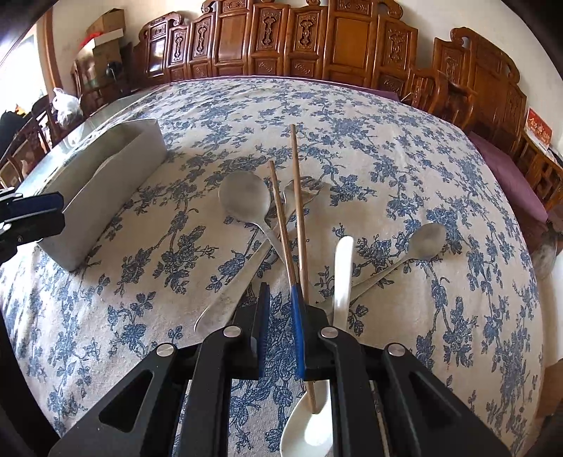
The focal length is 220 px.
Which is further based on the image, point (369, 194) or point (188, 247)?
point (369, 194)

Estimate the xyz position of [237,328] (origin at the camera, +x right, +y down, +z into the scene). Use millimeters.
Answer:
(-17, 36, 80)

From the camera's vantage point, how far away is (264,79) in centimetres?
48.9

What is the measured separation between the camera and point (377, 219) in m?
0.18

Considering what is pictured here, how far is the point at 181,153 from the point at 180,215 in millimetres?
116

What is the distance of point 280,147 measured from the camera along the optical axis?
0.25m

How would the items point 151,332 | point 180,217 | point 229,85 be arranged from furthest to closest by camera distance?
point 229,85
point 180,217
point 151,332

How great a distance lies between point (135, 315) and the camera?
127 millimetres

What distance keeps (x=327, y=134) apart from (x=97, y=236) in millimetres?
308

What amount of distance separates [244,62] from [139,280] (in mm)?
1366

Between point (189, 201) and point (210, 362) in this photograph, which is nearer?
point (210, 362)

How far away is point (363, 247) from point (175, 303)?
0.15 metres

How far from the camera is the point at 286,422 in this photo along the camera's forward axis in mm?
91

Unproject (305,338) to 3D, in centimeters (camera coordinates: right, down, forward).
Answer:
(1.0, 4.0, 7.8)

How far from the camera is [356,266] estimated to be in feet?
0.50

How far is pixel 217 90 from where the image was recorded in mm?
439

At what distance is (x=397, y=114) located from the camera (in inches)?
14.37

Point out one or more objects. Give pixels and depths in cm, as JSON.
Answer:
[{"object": "white ceramic spoon", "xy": [341, 266], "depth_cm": 13.6}, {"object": "small metal spoon", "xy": [422, 242], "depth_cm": 15.8}, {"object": "metal fork", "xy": [308, 193], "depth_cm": 20.0}, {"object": "large metal spoon", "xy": [243, 200], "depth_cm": 18.1}]
